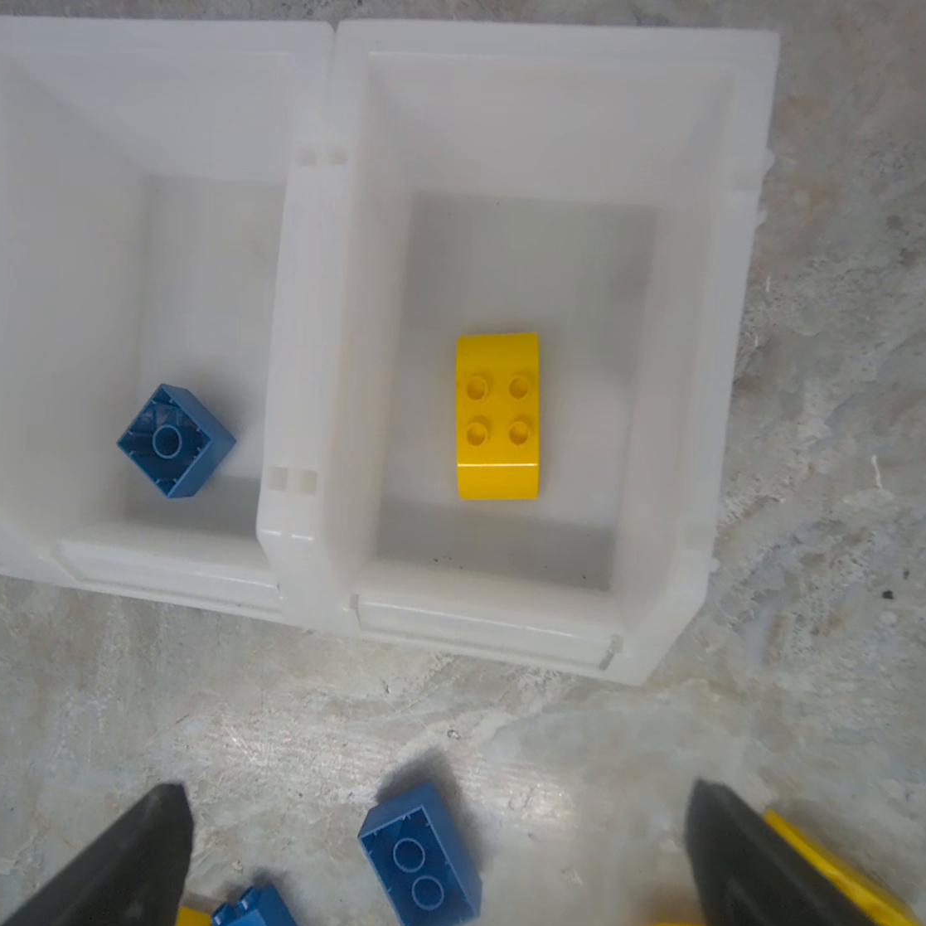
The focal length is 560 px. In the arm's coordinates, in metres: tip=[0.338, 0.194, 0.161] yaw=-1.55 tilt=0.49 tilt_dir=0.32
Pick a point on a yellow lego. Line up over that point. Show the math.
Yellow lego: pixel (498, 415)
Spot straight below the gripper: (482, 646)
Offset right in the image ≈ 0.005 m
Offset up in the image ≈ 0.079 m
Image right, in the arm's axes = (cos(yaw), sin(yaw)) = (cos(-1.55), sin(-1.55)) = (0.021, -1.000)
Image up, in the arm's axes = (-sin(yaw), cos(yaw)) = (1.000, 0.021)
Move = offset right * image right + offset up * image up = 0.005 * (0.021, -1.000) + 0.079 * (1.000, 0.021) = (0.079, -0.003) m
Goal = tip + move = (0.338, 0.194) + (0.079, -0.003) = (0.417, 0.191) m
Distance to move = sqrt(0.079^2 + (-0.003)^2) = 0.079 m
Already lined up (within 0.02 m)? 0.079 >= 0.02, so no
